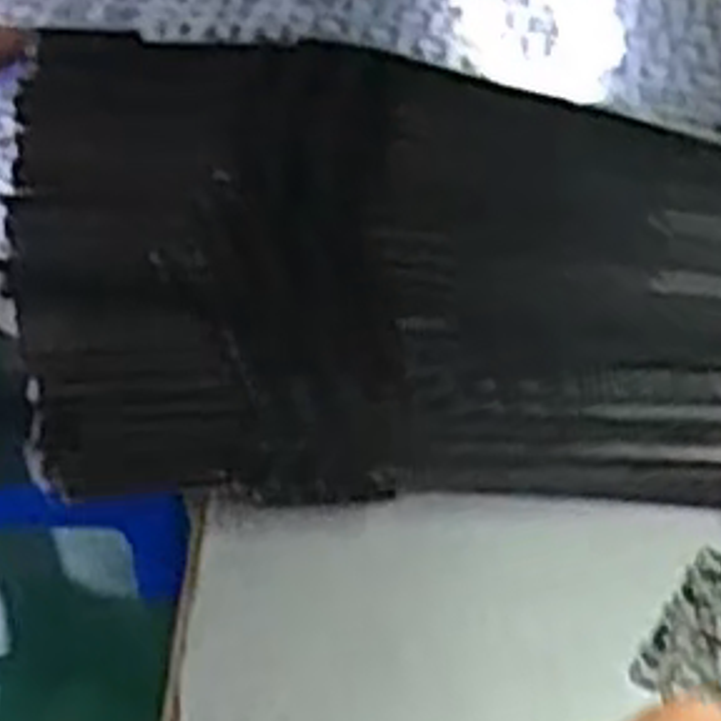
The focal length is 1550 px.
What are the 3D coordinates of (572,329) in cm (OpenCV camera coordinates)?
(8.5, -1.2, 61.7)

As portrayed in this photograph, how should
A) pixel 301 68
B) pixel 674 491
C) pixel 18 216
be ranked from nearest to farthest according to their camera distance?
1. pixel 301 68
2. pixel 18 216
3. pixel 674 491

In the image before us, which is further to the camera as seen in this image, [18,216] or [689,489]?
[689,489]

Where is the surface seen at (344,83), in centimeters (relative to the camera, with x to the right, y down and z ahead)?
(-0.6, -10.0, 55.7)

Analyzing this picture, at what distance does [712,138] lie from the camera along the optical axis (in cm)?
54.5

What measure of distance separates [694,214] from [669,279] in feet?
0.105

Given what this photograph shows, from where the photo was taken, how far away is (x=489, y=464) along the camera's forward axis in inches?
26.60

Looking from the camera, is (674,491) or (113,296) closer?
(113,296)

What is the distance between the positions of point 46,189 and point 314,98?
0.119m

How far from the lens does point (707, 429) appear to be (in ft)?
2.153

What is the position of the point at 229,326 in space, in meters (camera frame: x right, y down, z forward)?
(-0.052, -0.014, 0.623)

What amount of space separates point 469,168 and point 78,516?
3.573 feet

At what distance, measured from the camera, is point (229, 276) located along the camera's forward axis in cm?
60.9

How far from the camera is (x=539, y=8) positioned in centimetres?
58.5

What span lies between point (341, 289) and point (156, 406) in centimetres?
9.8

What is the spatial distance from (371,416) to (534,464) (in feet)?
0.257

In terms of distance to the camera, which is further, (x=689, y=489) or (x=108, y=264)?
(x=689, y=489)

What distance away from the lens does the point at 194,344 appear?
0.629m

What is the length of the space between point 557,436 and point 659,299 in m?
0.087

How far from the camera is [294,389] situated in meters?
0.641

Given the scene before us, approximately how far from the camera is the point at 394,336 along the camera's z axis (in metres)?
0.623

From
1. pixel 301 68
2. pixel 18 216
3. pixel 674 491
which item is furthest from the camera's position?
pixel 674 491

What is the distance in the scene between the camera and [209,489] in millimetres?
678
